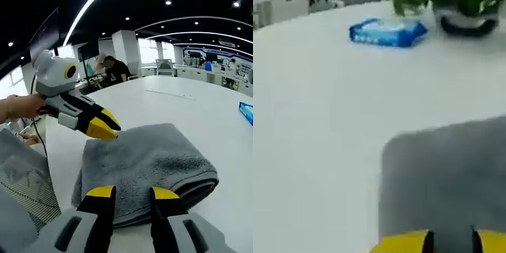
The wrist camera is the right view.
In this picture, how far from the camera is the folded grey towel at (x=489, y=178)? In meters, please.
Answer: 0.163 meters
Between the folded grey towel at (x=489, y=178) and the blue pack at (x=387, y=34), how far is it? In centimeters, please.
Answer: 43.9 centimeters
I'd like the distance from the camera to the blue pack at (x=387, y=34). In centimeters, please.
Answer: 52.1 centimeters
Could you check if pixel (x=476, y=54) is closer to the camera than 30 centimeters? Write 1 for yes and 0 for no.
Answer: 0
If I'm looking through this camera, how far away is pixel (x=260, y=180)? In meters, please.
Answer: 0.234 meters
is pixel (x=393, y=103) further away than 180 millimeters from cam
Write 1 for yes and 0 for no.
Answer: 1
